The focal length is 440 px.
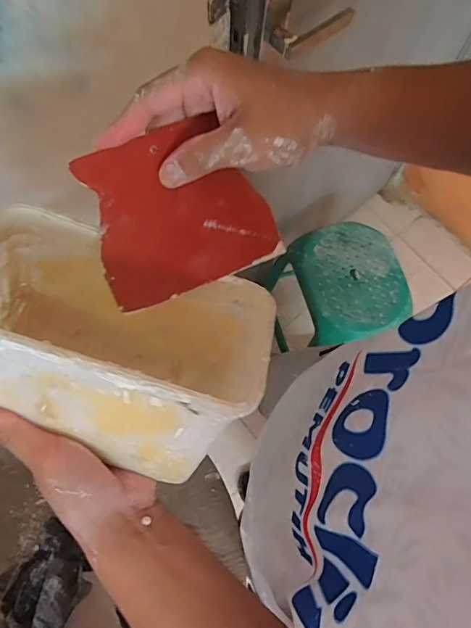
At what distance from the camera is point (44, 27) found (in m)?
0.42

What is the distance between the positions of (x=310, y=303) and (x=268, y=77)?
863 millimetres

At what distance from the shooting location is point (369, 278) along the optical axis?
3.684 feet

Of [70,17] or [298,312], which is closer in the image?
[70,17]

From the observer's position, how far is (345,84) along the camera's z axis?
0.28 m

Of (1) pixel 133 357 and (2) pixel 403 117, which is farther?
(1) pixel 133 357

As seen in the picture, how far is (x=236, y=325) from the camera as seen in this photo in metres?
0.34

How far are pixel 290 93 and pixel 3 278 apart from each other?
232 mm

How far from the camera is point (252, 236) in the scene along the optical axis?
1.037ft

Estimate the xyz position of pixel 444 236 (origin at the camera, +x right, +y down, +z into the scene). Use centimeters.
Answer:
(80.1, -29.8, 168.9)

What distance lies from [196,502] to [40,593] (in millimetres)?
230

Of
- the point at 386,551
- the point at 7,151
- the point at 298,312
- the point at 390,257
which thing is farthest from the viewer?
the point at 298,312

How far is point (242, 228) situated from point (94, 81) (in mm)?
325

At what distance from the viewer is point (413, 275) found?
166.2 centimetres

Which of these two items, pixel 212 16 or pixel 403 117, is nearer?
pixel 403 117

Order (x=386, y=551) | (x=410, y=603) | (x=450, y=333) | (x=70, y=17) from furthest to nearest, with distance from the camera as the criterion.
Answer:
(x=70, y=17) → (x=450, y=333) → (x=386, y=551) → (x=410, y=603)

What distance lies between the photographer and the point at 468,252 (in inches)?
66.41

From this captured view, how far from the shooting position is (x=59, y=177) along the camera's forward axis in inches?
21.94

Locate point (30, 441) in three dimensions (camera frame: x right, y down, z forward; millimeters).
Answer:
(-139, 87, 299)

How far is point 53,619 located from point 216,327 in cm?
45.2

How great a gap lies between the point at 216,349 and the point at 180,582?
16.9cm

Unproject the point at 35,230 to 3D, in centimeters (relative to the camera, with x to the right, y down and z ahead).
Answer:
(-14.1, -5.9, 31.0)

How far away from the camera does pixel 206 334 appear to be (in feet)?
1.16
